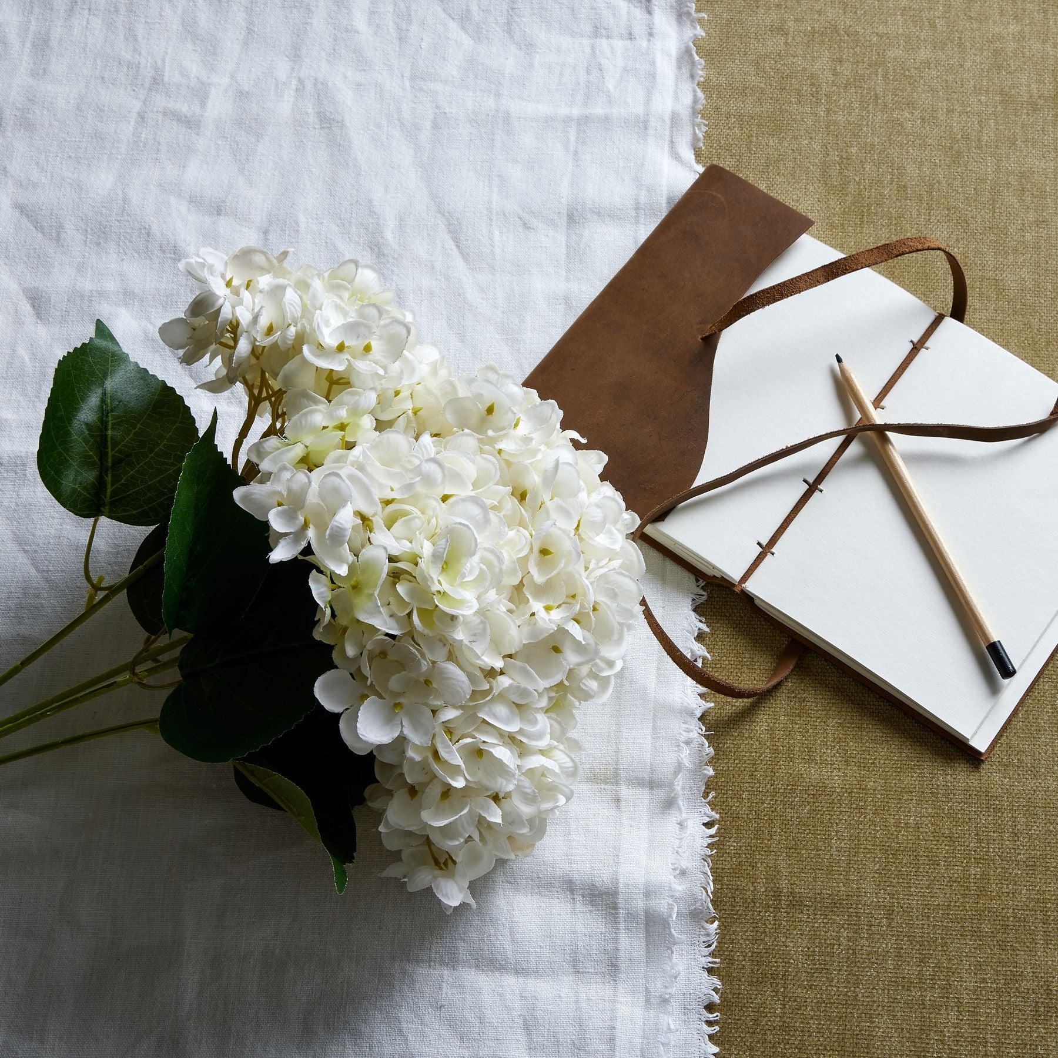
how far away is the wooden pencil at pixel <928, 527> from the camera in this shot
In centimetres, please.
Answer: 75.3 cm
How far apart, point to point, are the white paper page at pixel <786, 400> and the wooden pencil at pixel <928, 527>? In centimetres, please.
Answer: 10.0 cm
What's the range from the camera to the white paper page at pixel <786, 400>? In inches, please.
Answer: 30.8 in
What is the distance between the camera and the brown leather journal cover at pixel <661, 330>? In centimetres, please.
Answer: 79.3 cm
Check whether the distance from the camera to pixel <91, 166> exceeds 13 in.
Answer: yes
